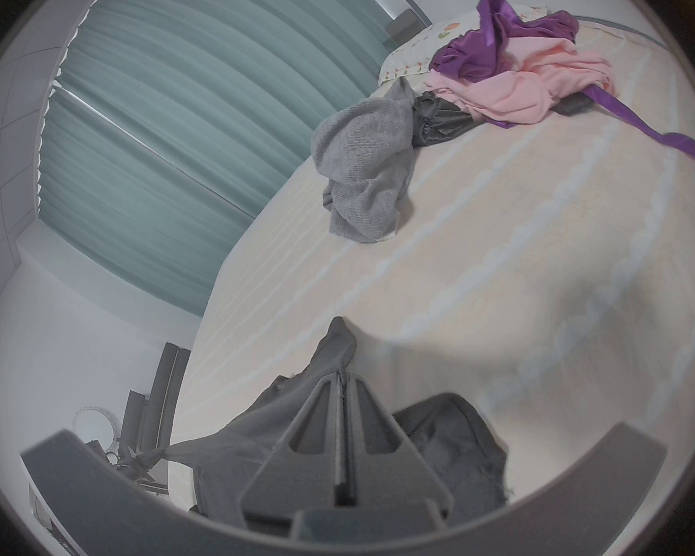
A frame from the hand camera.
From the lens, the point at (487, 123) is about 19.7 cm away.
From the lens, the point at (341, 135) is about 24.3 cm away.
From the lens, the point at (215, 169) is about 107.5 cm away.
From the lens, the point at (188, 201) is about 117.6 cm away.
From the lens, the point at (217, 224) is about 135.6 cm away.
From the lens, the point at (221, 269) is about 122.2 cm away.
